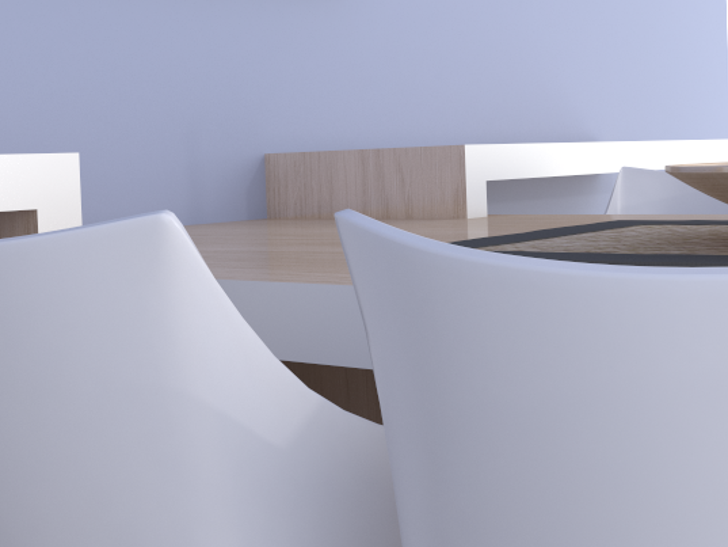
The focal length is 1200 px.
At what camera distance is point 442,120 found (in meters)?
2.69

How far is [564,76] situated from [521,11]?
0.25 metres

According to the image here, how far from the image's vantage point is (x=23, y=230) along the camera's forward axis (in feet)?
4.47

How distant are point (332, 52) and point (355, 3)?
13 cm

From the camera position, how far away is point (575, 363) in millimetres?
512

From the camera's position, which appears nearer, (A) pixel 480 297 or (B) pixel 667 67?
(A) pixel 480 297

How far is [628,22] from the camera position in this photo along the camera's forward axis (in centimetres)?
335

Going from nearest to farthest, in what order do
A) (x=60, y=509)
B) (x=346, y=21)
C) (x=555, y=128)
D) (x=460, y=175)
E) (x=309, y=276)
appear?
(x=60, y=509) → (x=309, y=276) → (x=460, y=175) → (x=346, y=21) → (x=555, y=128)

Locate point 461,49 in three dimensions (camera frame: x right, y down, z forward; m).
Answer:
(0.22, -0.51, 2.74)

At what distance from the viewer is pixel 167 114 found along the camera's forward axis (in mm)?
2076

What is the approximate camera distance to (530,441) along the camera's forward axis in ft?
1.79

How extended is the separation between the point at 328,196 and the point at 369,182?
0.33ft

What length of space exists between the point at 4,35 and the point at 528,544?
4.88 feet

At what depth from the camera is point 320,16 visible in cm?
237

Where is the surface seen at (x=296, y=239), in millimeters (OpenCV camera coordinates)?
(-90, -45, 1602)

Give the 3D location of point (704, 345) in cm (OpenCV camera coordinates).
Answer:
(13, 3, 47)

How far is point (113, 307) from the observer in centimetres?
77

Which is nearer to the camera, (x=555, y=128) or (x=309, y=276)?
(x=309, y=276)

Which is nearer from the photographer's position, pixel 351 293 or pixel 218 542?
pixel 218 542

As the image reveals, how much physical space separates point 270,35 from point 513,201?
0.89 meters

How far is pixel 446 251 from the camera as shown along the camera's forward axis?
0.56 m

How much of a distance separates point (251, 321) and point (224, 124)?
1174 mm

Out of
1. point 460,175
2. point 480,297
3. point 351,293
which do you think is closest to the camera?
point 480,297
